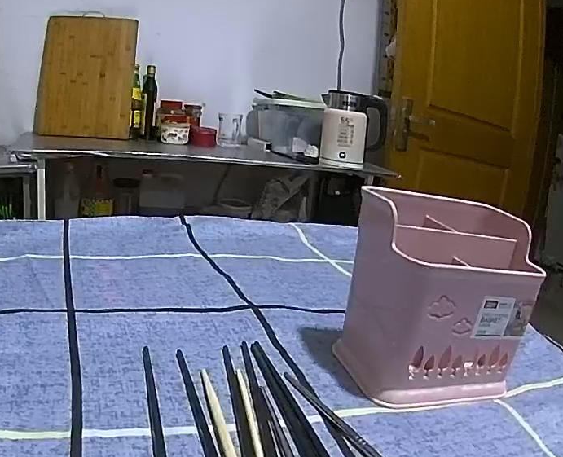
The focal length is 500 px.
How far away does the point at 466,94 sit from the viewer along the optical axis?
71.12 inches

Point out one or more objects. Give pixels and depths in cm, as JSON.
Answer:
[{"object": "pink utensil basket", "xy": [442, 307], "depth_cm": 34.0}]

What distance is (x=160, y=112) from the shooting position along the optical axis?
169.3 centimetres

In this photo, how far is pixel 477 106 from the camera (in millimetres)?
1841

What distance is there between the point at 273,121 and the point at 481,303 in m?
1.460

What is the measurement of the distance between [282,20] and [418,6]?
0.522 m

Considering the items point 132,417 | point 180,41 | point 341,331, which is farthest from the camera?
point 180,41

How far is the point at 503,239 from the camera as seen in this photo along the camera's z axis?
0.404 metres

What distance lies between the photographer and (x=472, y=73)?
5.884ft

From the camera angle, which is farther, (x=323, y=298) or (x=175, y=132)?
(x=175, y=132)

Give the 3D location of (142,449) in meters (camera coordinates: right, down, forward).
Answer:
(-0.076, 0.125, 0.256)

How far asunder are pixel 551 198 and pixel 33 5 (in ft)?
11.496

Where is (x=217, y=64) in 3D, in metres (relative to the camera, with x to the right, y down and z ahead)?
(-0.204, -0.606, 1.780)

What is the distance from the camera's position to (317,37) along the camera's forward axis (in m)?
1.901

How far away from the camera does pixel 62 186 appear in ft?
4.934

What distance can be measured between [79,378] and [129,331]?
0.257 feet

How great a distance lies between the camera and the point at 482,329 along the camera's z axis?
0.360m

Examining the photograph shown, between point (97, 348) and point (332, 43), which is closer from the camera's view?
point (97, 348)
